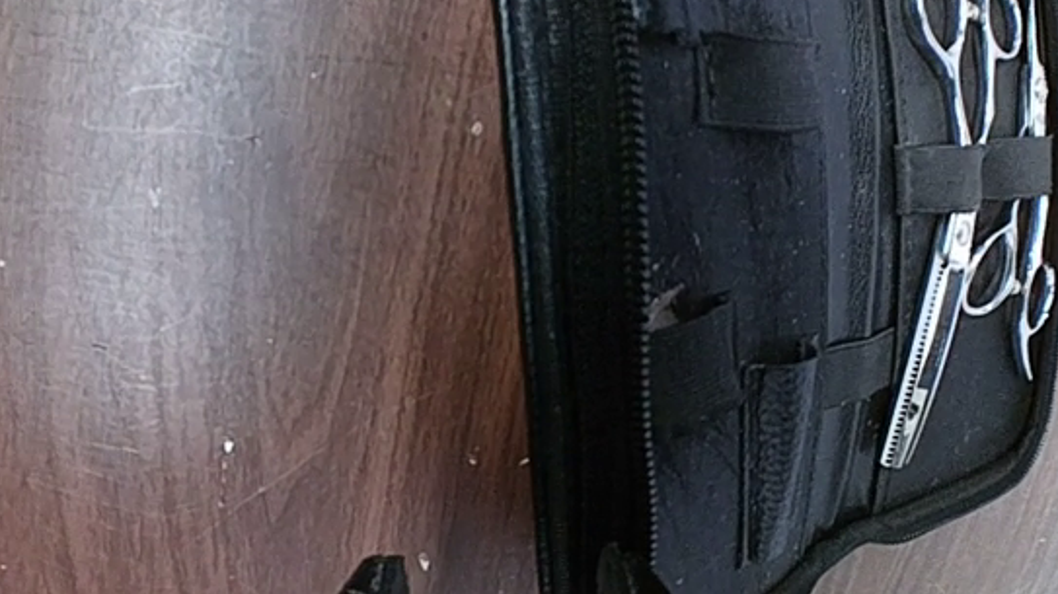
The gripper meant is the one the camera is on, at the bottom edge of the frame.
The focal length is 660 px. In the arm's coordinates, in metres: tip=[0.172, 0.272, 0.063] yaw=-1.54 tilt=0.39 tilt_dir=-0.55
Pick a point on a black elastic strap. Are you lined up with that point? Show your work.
Black elastic strap: pixel (940, 178)
Spot straight below the gripper: (450, 450)
Gap right in the picture ~ 0.132 m
Gap up in the picture ~ 0.060 m
Picture right, in the arm's axes = (cos(yaw), sin(yaw)) = (cos(-1.54), sin(-1.54)) = (0.031, -1.000)
Picture up, in the arm's axes = (-sin(yaw), cos(yaw)) = (1.000, 0.031)
Move = gap right * picture right + gap up * picture up = 0.132 * (0.031, -1.000) + 0.060 * (1.000, 0.031) = (0.064, -0.130) m
Target = tip + move = (0.172, 0.272) + (0.064, -0.130) = (0.236, 0.142) m
Distance to move = sqrt(0.064**2 + (-0.130)**2) = 0.145 m
Lined up (within 0.02 m)? 0.145 >= 0.02, so no
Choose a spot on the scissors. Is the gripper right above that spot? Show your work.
Scissors: pixel (947, 275)
Spot straight below the gripper: (450, 450)
Gap right in the picture ~ 0.140 m
Gap up in the picture ~ 0.033 m
Picture right, in the arm's axes = (cos(yaw), sin(yaw)) = (cos(-1.54), sin(-1.54)) = (0.031, -1.000)
Picture up, in the arm's axes = (-sin(yaw), cos(yaw)) = (1.000, 0.031)
Move = gap right * picture right + gap up * picture up = 0.140 * (0.031, -1.000) + 0.033 * (1.000, 0.031) = (0.037, -0.139) m
Target = tip + move = (0.172, 0.272) + (0.037, -0.139) = (0.209, 0.133) m
Distance to move = sqrt(0.037**2 + (-0.139)**2) = 0.144 m
Lined up (within 0.02 m)? 0.144 >= 0.02, so no
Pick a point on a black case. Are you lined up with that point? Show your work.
Black case: pixel (737, 176)
Spot straight below the gripper: (450, 450)
Gap right in the picture ~ 0.052 m
Gap up in the picture ~ 0.061 m
Picture right, in the arm's axes = (cos(yaw), sin(yaw)) = (cos(-1.54), sin(-1.54)) = (0.031, -1.000)
Picture up, in the arm's axes = (-sin(yaw), cos(yaw)) = (1.000, 0.031)
Move = gap right * picture right + gap up * picture up = 0.052 * (0.031, -1.000) + 0.061 * (1.000, 0.031) = (0.063, -0.050) m
Target = tip + move = (0.172, 0.272) + (0.063, -0.050) = (0.235, 0.222) m
Distance to move = sqrt(0.063**2 + (-0.050)**2) = 0.080 m
Lined up (within 0.02 m)? 0.080 >= 0.02, so no
